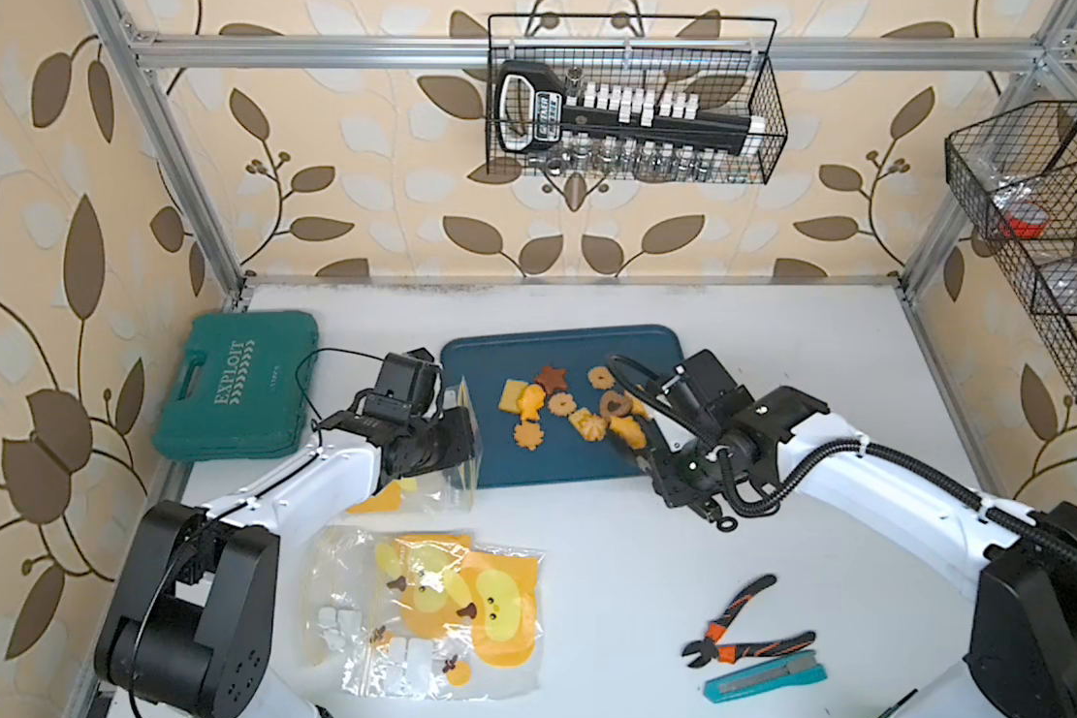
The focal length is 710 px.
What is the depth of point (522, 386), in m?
1.066
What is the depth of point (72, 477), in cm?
85.7
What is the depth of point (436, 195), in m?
1.133
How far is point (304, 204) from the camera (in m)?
1.147
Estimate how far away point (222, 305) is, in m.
1.266
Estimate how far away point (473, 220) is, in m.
1.173
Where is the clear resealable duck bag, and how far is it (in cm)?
(446, 492), 91.2 cm
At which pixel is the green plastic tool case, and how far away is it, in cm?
(244, 380), 103.6 cm
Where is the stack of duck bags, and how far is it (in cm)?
(418, 615), 85.4 cm
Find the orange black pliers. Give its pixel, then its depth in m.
(712, 647), 0.836 m
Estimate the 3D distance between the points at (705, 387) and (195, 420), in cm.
72.5
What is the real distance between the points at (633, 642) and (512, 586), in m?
0.158
